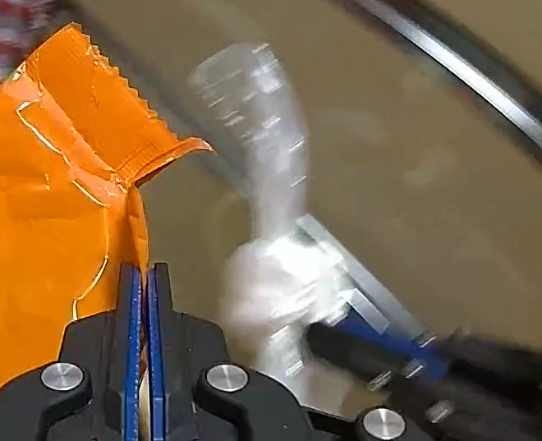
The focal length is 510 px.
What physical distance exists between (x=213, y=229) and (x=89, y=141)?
0.980 ft

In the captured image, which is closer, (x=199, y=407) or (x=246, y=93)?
(x=199, y=407)

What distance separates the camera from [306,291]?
20.0 cm

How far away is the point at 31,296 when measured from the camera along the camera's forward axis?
119mm

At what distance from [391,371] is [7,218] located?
0.462ft

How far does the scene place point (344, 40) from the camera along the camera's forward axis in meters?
0.341

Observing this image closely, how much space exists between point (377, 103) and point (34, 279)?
0.276 metres

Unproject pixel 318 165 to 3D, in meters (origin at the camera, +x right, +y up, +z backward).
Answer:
(0.036, 0.040, -0.375)

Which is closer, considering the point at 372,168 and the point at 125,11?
the point at 372,168

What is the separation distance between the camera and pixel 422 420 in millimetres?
151

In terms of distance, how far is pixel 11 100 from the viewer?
0.138 meters

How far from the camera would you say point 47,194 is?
0.421 feet

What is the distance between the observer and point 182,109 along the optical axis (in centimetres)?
42.4

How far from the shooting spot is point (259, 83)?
0.654ft

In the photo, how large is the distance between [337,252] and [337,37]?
0.157m

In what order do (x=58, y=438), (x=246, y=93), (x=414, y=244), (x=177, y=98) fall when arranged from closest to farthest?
(x=58, y=438) < (x=246, y=93) < (x=414, y=244) < (x=177, y=98)

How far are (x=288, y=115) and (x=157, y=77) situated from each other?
26.6cm

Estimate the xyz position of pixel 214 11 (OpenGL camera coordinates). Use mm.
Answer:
(-41, 170, -386)

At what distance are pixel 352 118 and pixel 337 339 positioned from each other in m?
0.199

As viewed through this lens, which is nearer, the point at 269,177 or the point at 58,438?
the point at 58,438

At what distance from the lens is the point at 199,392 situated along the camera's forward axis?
81 millimetres

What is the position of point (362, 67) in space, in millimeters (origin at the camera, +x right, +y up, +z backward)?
(67, 103, -340)

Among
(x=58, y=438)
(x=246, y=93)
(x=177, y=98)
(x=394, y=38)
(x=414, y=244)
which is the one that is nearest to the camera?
(x=58, y=438)
